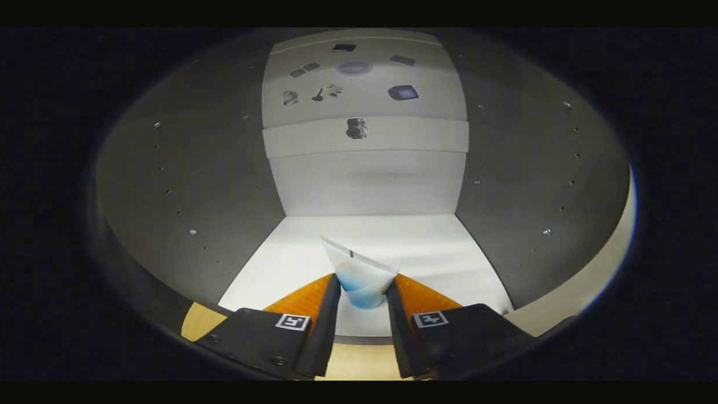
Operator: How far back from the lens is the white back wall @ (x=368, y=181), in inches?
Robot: around 13.6 in
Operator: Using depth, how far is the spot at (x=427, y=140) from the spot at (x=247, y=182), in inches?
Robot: around 12.3 in
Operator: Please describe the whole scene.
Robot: A wide-angle view shows a gripper with black and orange fingers holding a white and light blue object over a white surface. Dark grey panels stand on the left and right, and a pale wall rises at the back. Several small dark shapes are scattered across the upper part of that wall, and the corners of the image are black.
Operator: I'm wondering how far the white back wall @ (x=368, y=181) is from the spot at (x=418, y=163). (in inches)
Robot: around 3.8 in
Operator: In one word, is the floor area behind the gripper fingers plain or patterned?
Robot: Plain
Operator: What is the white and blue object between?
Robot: It is between the two gripper fingers.
